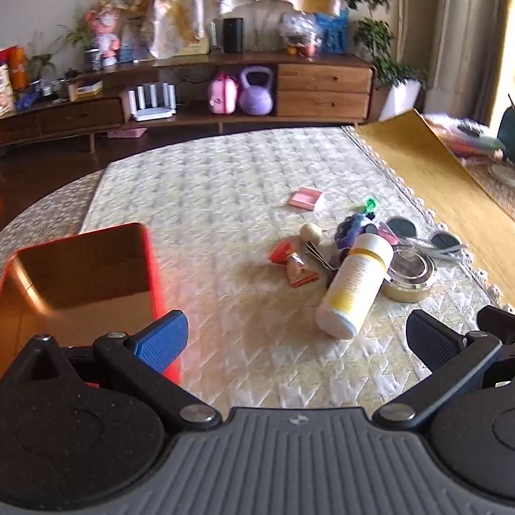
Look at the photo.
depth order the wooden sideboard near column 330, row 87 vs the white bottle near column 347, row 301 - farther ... the wooden sideboard
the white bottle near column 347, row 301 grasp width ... 1.7in
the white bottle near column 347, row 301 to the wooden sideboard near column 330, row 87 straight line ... 63.0in
